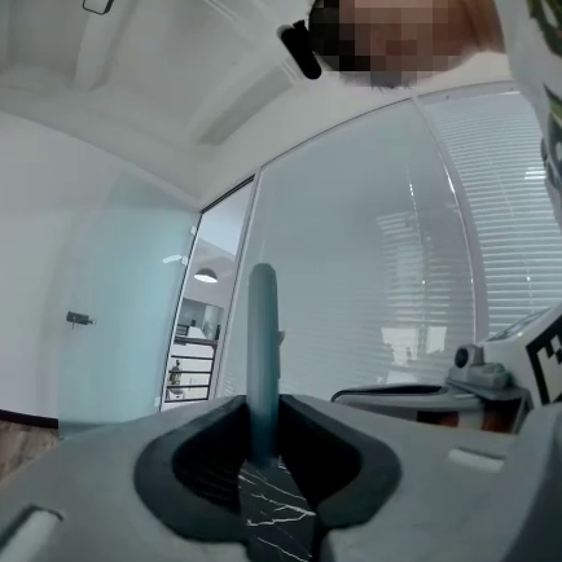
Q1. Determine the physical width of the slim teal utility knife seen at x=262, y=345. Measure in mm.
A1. around 17 millimetres

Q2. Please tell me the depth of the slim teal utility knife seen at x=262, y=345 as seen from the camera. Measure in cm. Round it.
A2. around 11 centimetres

